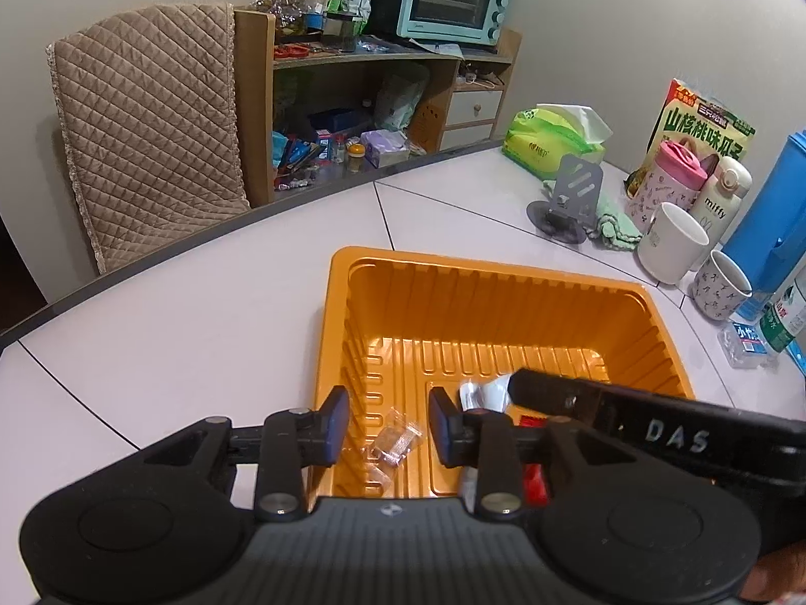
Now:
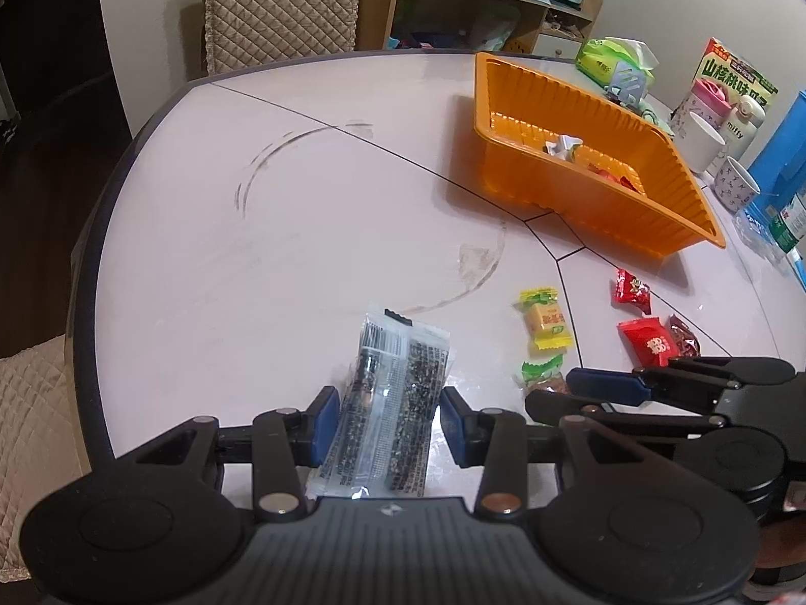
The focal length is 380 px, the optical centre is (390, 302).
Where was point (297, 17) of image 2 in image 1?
[166, 132]
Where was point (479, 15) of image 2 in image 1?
[383, 80]
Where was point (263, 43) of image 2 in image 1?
[135, 171]
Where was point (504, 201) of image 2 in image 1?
hidden
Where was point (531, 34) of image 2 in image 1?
[443, 94]
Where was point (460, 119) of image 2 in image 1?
hidden
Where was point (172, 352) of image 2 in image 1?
out of view
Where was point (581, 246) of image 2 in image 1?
hidden
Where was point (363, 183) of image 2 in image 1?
hidden
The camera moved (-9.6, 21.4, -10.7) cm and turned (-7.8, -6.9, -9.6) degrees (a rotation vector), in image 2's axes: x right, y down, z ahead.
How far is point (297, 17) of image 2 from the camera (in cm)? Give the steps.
Same point in image 1: (166, 132)
Lens distortion: too large to triangulate
Depth ~ 78.4 cm
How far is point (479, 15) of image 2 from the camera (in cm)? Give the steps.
Same point in image 1: (383, 80)
Lens distortion: too large to triangulate
Depth ~ 110.3 cm
